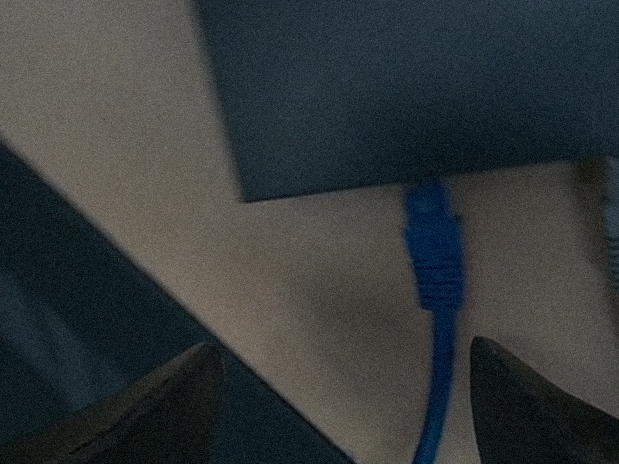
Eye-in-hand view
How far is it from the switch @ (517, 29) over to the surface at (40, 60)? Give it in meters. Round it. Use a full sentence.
The actual distance between the switch @ (517, 29) and the surface at (40, 60) is close to 0.13 m.
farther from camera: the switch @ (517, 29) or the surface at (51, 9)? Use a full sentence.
Seen from the camera, of the switch @ (517, 29) and the surface at (51, 9) the further one is the surface at (51, 9).
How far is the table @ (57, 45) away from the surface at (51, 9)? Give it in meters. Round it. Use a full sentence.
The direct distance between the table @ (57, 45) and the surface at (51, 9) works out to 0.01 m.
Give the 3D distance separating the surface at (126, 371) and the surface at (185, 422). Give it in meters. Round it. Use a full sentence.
The Euclidean distance from the surface at (126, 371) to the surface at (185, 422) measures 0.09 m.
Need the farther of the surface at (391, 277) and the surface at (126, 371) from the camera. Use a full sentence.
Of the surface at (391, 277) and the surface at (126, 371), the more distant from the viewpoint is the surface at (126, 371).
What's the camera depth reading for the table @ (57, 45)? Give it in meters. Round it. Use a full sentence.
In camera coordinates, the table @ (57, 45) has a depth of 0.18 m.
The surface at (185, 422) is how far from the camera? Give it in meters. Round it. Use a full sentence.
Seen from the camera, the surface at (185, 422) lies at a depth of 0.12 m.
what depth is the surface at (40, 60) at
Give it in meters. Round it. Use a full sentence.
The camera is separated from the surface at (40, 60) by 0.18 m.
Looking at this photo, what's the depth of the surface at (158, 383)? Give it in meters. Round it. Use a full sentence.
The distance from the camera to the surface at (158, 383) comes out to 0.12 m.
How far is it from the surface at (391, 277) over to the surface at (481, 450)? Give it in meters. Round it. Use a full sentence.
The distance of the surface at (391, 277) from the surface at (481, 450) is about 0.05 m.
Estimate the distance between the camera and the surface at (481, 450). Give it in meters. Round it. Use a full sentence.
In this image, the depth of the surface at (481, 450) is roughly 0.13 m.
